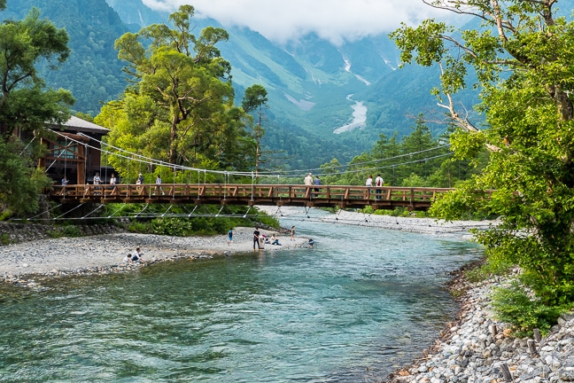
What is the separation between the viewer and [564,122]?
1004cm

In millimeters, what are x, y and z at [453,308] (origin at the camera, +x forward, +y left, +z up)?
(15574, -5367, -3791)

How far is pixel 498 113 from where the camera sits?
11325 millimetres

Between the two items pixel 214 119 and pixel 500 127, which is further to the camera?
pixel 214 119

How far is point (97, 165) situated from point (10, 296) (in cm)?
2603

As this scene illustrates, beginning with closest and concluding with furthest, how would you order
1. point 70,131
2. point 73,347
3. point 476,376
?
point 476,376
point 73,347
point 70,131

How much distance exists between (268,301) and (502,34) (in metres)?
11.1

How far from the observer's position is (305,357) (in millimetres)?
10978

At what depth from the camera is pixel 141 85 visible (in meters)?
38.9

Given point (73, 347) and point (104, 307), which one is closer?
point (73, 347)

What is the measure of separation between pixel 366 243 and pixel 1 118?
25927mm

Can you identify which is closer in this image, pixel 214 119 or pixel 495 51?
pixel 495 51

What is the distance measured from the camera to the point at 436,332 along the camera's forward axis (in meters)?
12.8

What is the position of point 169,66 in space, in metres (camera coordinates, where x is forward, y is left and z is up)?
(37.31, 9.31, 9.88)

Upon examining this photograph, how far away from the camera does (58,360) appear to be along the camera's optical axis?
1035 centimetres

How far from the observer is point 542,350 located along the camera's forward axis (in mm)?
8628

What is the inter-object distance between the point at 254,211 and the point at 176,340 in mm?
33271

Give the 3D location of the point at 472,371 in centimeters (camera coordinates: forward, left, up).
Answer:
(890, -341, -330)

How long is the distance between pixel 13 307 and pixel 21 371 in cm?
570

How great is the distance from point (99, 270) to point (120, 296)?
5513 mm

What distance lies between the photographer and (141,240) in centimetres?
3082

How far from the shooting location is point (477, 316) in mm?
12949

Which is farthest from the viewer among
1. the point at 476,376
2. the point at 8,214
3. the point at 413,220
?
the point at 413,220
